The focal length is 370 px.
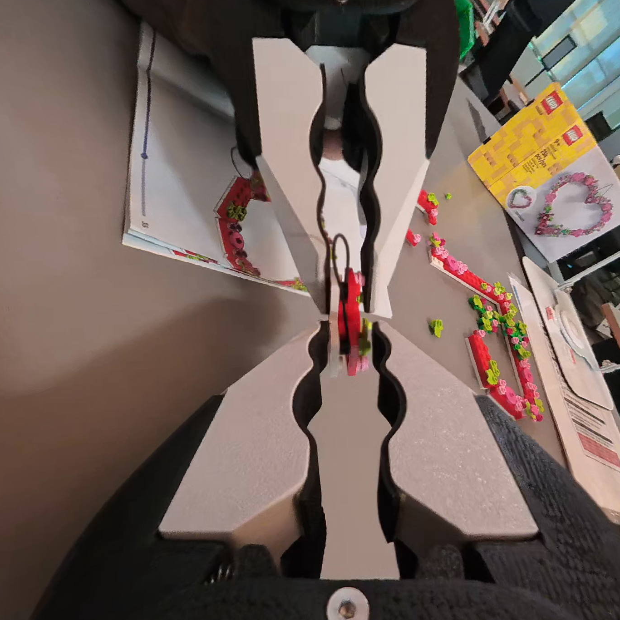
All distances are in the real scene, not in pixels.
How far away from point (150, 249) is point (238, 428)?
120 mm

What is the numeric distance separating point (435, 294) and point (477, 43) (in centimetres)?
373.3

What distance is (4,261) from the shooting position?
14.4cm

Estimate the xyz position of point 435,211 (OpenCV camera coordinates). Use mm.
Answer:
(131, -97, 376)

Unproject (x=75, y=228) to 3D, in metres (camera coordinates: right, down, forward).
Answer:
(-0.092, -0.030, 0.165)

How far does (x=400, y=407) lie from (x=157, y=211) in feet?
0.495

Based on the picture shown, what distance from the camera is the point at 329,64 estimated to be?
17.0 centimetres

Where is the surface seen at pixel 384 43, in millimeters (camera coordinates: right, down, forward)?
(31, -102, 156)

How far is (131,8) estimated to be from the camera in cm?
25.4

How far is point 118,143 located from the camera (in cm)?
20.1

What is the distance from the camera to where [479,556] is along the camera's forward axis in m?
0.053

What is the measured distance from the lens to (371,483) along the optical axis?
7.10 inches

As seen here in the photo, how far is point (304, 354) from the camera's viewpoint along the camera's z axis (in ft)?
0.365

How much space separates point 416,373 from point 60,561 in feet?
0.384

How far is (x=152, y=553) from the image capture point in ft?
0.195

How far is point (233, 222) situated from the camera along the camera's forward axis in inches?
8.54

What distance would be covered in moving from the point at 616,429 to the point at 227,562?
23.86 inches
